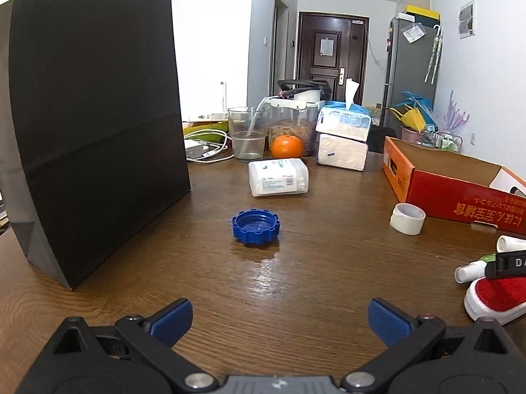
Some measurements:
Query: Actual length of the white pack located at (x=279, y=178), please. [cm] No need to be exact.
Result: 9 centimeters
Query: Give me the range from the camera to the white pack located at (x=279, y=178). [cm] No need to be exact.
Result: 39 centimeters
